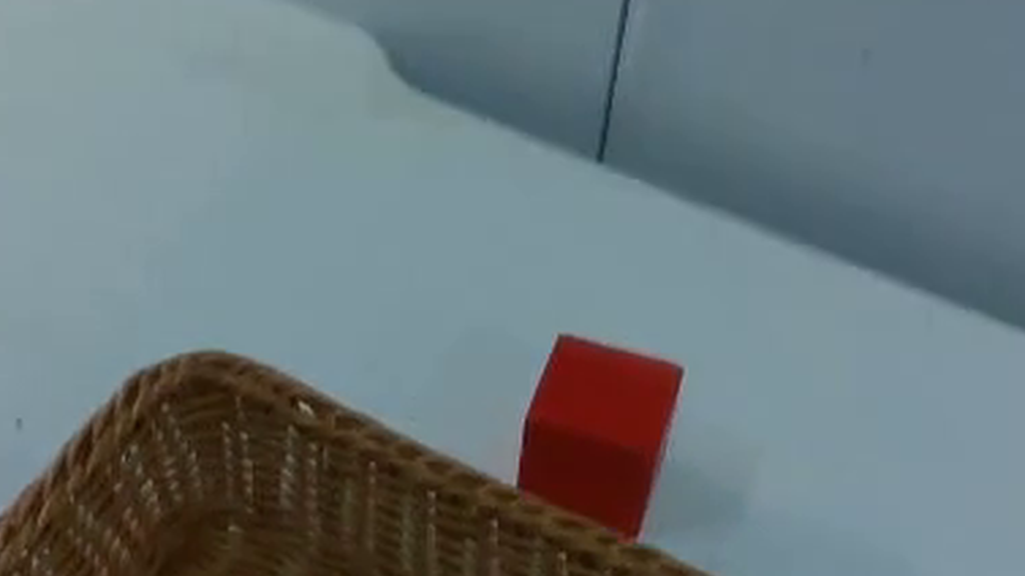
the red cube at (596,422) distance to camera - 23 inches
